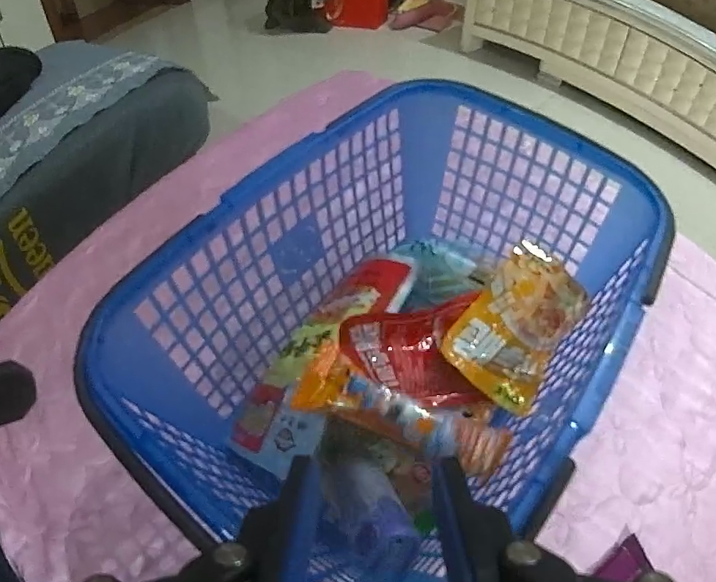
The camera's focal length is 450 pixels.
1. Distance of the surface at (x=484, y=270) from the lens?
Roughly 237 mm
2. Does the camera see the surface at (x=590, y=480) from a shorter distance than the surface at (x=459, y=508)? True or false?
False
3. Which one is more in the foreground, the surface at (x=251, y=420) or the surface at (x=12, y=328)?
The surface at (x=251, y=420)
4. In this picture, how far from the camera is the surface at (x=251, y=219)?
Roughly 206 mm
